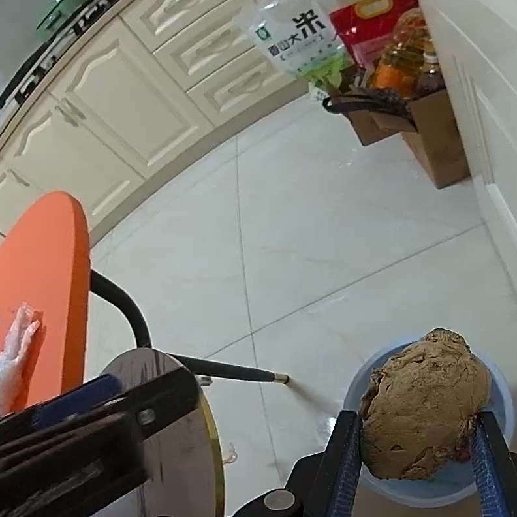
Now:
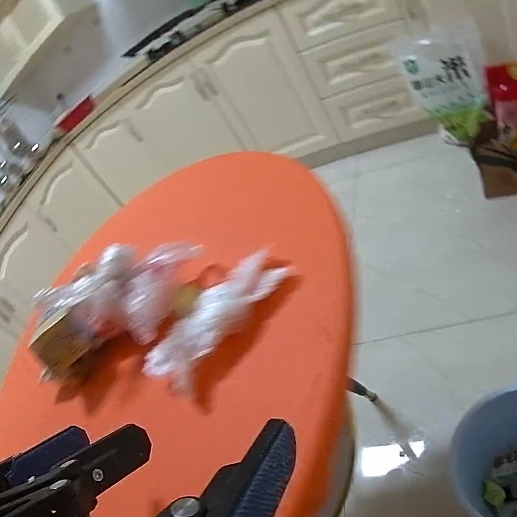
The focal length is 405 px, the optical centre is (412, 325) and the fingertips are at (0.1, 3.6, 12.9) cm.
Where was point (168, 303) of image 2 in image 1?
out of view
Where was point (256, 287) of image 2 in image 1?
[19, 348]
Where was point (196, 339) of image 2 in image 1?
out of view
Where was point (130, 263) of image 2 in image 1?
out of view
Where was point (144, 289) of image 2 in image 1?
out of view
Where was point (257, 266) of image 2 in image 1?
[18, 326]
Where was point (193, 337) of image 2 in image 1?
out of view
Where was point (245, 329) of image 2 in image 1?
[19, 392]
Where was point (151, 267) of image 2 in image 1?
out of view
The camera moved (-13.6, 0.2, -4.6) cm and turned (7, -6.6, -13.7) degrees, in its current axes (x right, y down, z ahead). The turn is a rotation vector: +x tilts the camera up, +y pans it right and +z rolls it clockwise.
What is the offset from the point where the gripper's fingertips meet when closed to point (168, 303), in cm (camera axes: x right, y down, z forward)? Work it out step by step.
In image 1: out of view, so can't triangulate
Depth ≈ 23.0 cm
Right of the camera ≈ -16.0 cm
Down from the camera ≈ -1.5 cm
Offset = (right, down, depth) - fingertips = (-16.0, -1.5, 23.0) - (0.1, 3.6, 12.9) = (-16.1, -5.1, 10.1) cm
Between the fingers? no
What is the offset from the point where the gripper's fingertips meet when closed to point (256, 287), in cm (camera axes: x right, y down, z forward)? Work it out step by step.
In image 1: (19, 348)
Lens distortion: too large to triangulate
Depth ≈ 24.1 cm
Right of the camera ≈ -9.8 cm
Down from the camera ≈ -2.4 cm
Offset = (right, down, depth) - fingertips = (-9.8, -2.4, 24.1) - (0.1, 3.6, 12.9) = (-9.9, -6.0, 11.2) cm
Between the fingers? no
